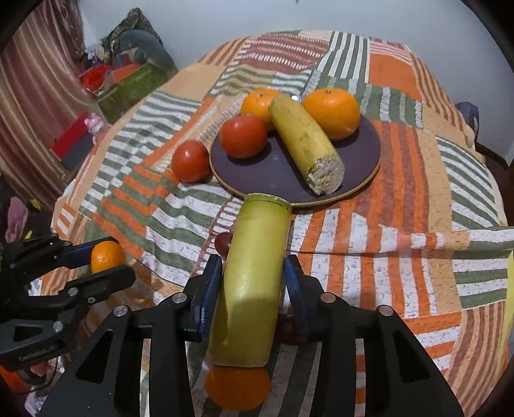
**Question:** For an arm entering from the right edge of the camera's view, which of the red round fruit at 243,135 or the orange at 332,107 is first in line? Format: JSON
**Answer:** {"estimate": "the orange"}

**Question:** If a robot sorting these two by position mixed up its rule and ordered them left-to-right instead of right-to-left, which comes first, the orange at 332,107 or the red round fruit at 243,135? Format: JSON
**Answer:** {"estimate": "the red round fruit"}

